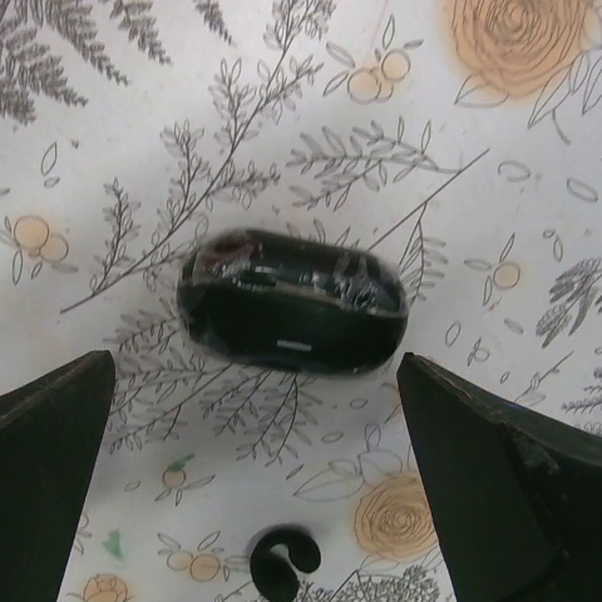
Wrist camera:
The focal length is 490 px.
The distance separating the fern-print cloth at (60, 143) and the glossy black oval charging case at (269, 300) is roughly 7.3 cm.
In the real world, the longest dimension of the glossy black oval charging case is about 6.4 cm.
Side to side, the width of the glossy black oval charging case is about 3.6 cm.
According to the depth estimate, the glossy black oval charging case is 13.0 cm from the camera.
